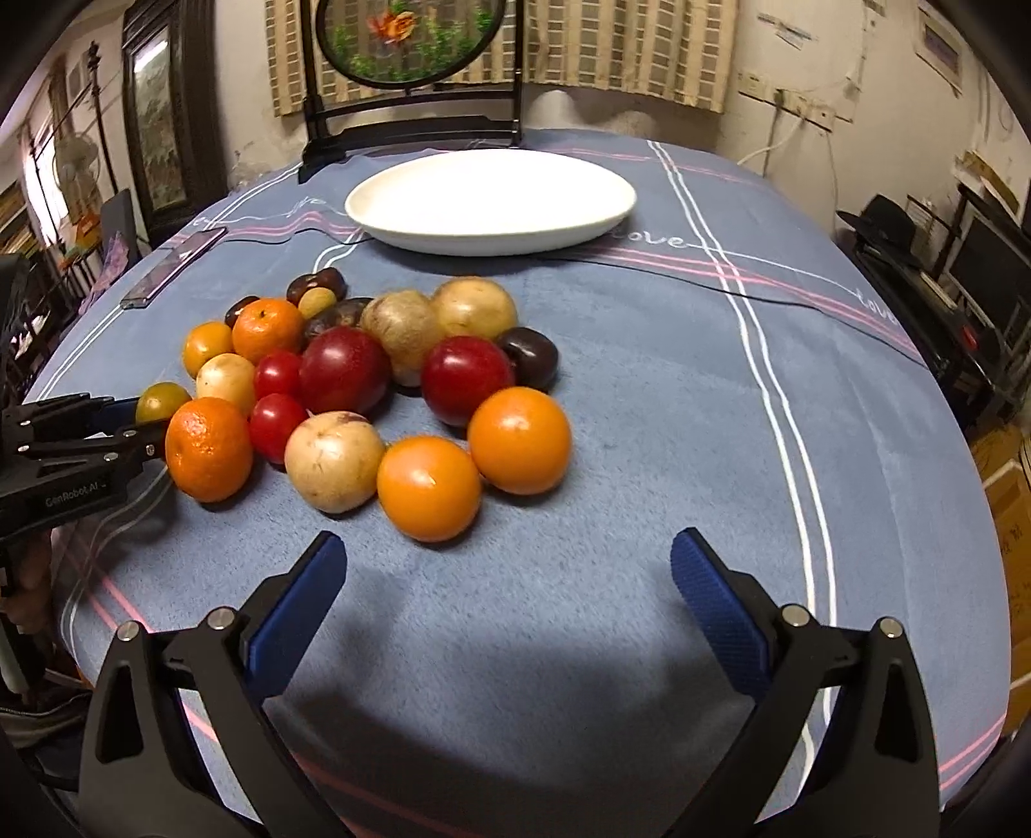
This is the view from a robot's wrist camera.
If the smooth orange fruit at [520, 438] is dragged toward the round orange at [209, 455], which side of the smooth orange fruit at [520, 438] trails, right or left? Right
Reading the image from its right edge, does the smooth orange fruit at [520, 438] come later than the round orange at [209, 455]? No
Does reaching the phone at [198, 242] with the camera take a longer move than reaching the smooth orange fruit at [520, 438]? Yes
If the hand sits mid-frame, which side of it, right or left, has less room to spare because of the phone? Left
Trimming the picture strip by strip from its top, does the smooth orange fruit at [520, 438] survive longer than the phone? Yes
